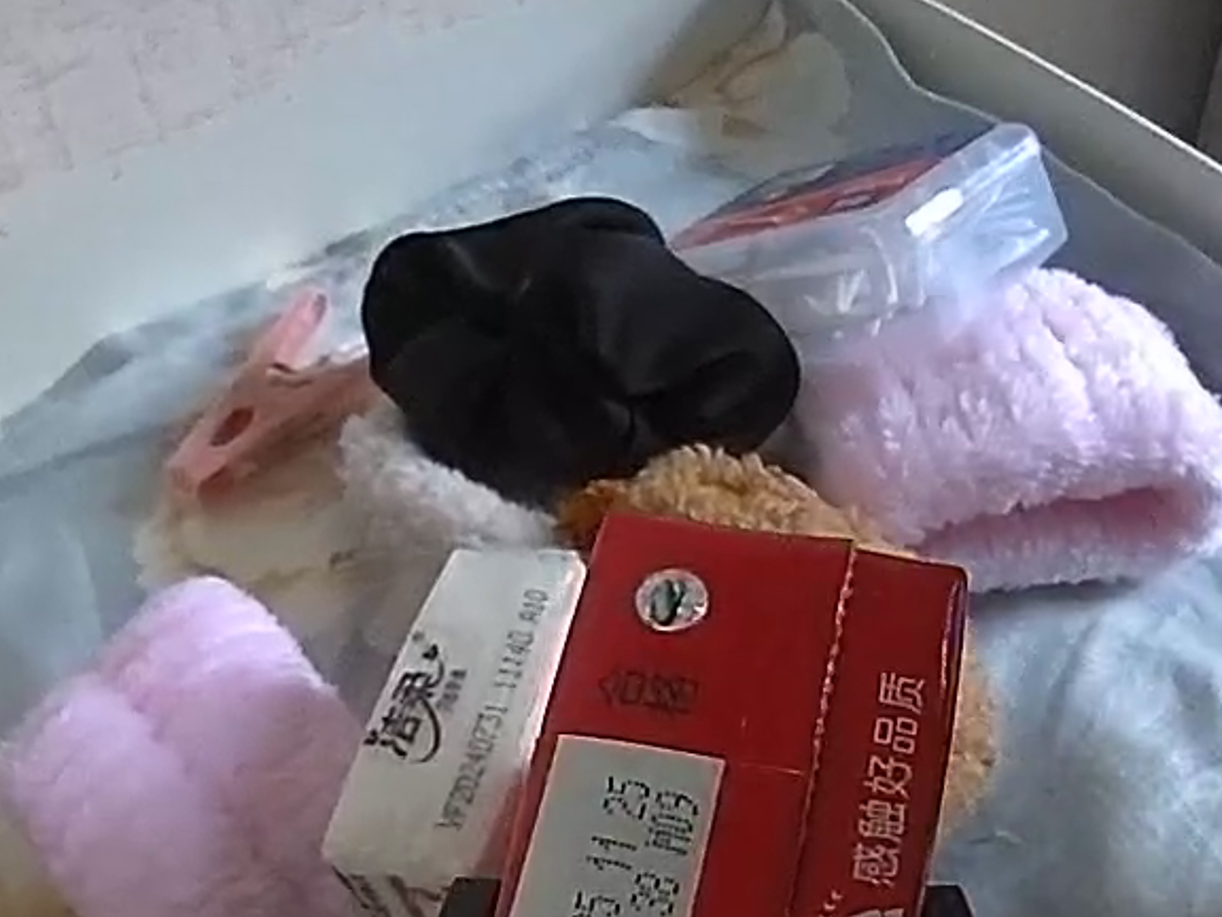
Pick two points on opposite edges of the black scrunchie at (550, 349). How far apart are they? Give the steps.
Real span ≈ 6.9 cm
Edge pixels: (381, 390), (763, 307)
Apparent span = √((763 - 381)² + (390 - 307)²) = 391 px
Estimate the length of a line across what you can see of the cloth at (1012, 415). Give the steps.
Real span ≈ 5.0 cm
Edge pixels: (972, 309), (1077, 582)
Apparent span = √((1077 - 972)² + (582 - 309)²) = 292 px
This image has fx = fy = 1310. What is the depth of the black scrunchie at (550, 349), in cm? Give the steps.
Depth = focal length × real span / apparent span = 1310 × 6.9 / 391 = 23.1 cm
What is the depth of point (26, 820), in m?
0.162
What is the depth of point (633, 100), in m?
0.326
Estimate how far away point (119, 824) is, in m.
0.160
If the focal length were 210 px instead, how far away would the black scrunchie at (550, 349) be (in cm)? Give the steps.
Depth = focal length × real span / apparent span = 210 × 6.9 / 391 = 3.7 cm
